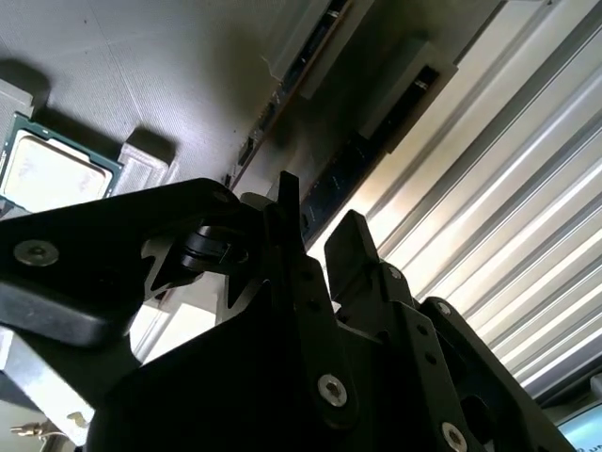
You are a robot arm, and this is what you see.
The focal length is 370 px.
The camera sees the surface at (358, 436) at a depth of 0.061 m.
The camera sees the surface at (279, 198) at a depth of 0.120 m.
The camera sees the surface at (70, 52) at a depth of 0.124 m.
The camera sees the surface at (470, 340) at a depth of 0.101 m.
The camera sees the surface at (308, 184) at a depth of 0.161 m.
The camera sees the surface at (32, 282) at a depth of 0.061 m.
